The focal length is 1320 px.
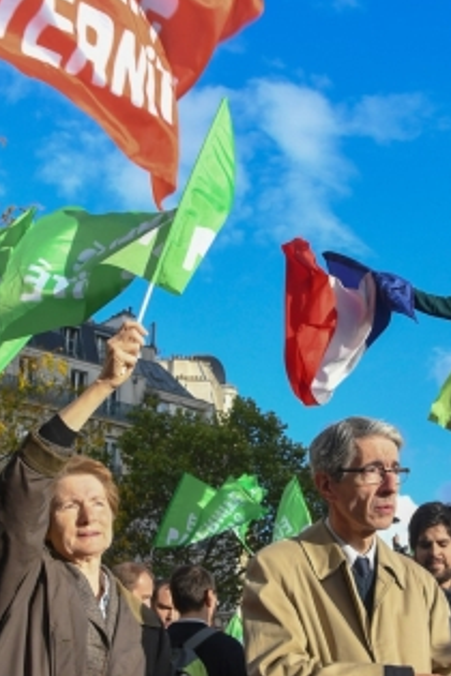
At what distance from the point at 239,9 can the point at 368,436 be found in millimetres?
2379

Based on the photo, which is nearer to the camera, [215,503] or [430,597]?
[430,597]

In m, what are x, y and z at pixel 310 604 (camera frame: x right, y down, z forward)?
(0.22, 0.70, 3.50)

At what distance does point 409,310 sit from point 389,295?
17 cm

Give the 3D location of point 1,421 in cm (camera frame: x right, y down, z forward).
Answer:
(-492, 184, 2932)

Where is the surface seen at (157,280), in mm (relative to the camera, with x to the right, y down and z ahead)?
(-238, -204, 4670)

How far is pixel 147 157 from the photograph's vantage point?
470 cm

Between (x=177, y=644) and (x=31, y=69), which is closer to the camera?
(x=31, y=69)

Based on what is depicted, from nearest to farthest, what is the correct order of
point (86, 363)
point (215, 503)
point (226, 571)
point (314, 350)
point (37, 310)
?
point (37, 310), point (314, 350), point (215, 503), point (226, 571), point (86, 363)

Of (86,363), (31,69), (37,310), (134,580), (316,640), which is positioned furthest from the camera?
(86,363)

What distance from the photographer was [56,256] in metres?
5.49

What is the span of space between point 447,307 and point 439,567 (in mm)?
3018

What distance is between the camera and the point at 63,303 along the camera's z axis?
17.2ft

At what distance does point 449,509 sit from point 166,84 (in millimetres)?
2329

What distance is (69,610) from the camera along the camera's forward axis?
12.2ft

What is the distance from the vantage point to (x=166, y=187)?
479 centimetres

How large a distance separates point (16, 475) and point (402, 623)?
3.65ft

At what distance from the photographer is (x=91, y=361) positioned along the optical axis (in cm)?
7896

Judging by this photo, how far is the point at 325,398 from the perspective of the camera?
895 cm

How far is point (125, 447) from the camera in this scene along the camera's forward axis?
56.2 metres

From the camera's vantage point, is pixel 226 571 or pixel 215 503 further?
pixel 226 571

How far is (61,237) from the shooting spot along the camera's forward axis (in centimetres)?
560

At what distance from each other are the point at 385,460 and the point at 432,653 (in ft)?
1.79
